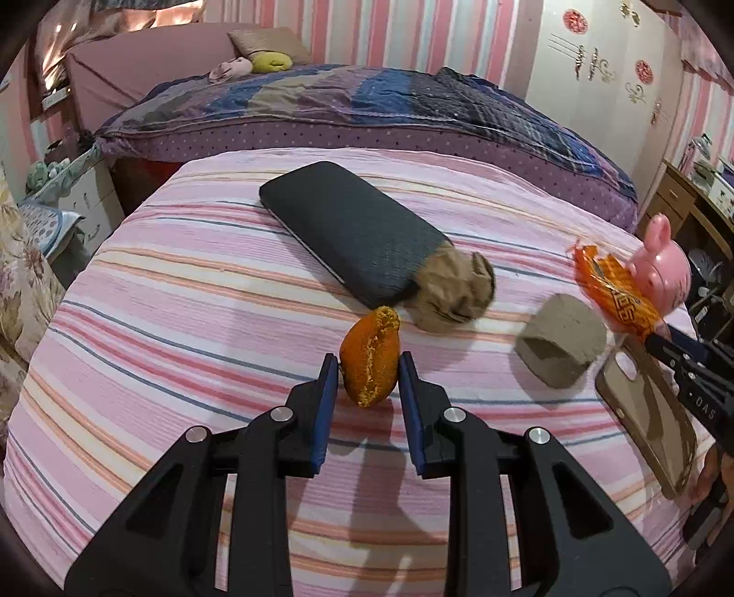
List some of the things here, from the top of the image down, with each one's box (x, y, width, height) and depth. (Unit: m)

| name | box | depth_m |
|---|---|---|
| bed | [66, 23, 572, 208] | 0.634 |
| yellow green pillow | [250, 51, 43, 22] | 1.172 |
| black rectangular case | [260, 162, 188, 147] | 0.182 |
| crumpled brown paper | [412, 242, 83, 91] | 0.132 |

